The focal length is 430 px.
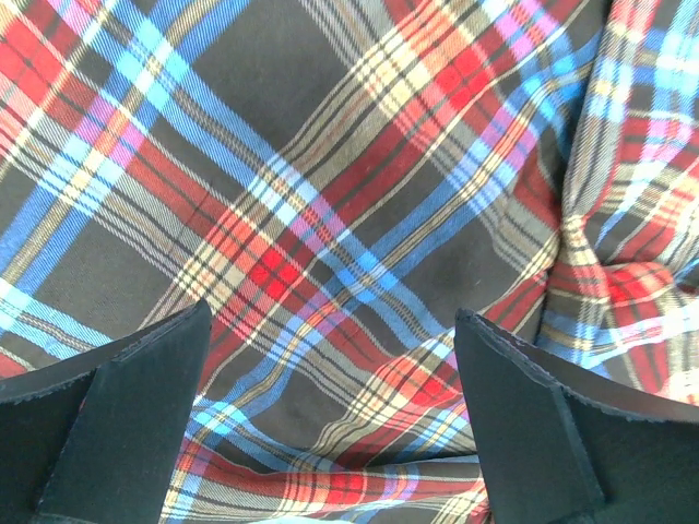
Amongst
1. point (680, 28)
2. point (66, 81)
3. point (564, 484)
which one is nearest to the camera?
point (564, 484)

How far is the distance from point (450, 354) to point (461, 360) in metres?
0.096

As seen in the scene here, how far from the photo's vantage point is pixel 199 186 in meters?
0.174

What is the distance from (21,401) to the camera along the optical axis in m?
0.066

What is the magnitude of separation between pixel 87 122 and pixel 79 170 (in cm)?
1.9

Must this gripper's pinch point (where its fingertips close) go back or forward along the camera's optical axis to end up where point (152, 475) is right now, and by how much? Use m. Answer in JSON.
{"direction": "back", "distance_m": 0.042}

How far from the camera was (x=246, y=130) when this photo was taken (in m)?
0.168

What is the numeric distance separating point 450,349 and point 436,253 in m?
0.065

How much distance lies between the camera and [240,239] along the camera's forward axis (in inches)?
7.38

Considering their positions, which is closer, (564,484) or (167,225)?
(564,484)

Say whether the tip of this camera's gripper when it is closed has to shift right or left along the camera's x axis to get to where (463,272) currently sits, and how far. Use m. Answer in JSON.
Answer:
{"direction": "right", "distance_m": 0.060}

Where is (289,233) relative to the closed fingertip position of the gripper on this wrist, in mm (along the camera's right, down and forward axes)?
(-20, -32, 40)

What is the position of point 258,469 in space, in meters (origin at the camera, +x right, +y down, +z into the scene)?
(-0.049, 0.113, 0.233)

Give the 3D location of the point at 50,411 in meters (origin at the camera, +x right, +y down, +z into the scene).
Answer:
(-0.049, 0.024, 0.070)

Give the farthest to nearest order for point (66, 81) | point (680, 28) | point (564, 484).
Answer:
1. point (680, 28)
2. point (66, 81)
3. point (564, 484)

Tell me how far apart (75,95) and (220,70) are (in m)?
0.053

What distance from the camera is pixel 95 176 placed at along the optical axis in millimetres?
166

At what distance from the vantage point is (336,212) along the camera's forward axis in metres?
0.186

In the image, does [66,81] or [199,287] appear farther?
[199,287]

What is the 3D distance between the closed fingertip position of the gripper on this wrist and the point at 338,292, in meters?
0.054

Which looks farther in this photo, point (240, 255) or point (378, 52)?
point (240, 255)

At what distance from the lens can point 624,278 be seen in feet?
0.659

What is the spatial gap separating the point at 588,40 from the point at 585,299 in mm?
112

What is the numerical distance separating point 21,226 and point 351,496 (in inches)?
8.00

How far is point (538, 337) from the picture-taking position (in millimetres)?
231

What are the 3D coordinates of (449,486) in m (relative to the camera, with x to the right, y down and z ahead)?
(0.061, 0.133, 0.254)

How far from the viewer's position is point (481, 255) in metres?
0.196
